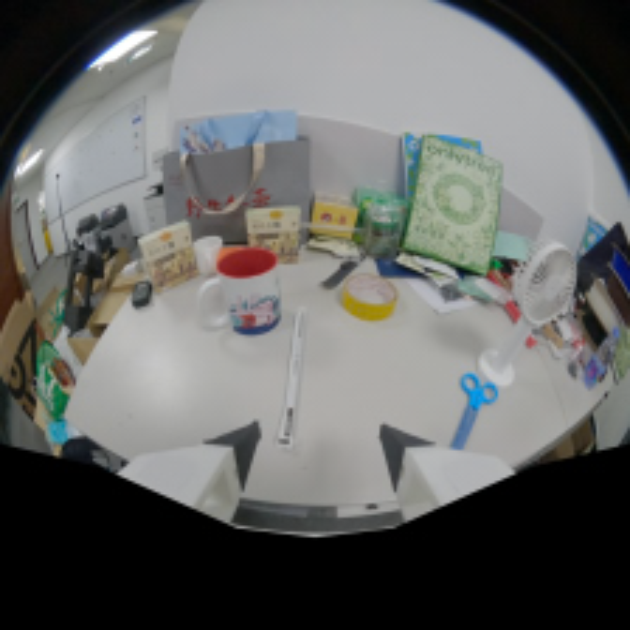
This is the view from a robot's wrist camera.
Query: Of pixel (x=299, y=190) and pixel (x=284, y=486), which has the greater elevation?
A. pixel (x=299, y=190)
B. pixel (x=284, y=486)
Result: A.
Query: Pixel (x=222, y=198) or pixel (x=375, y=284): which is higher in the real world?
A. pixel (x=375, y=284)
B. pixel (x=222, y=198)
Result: B.
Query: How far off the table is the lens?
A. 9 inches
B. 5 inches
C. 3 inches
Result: A.
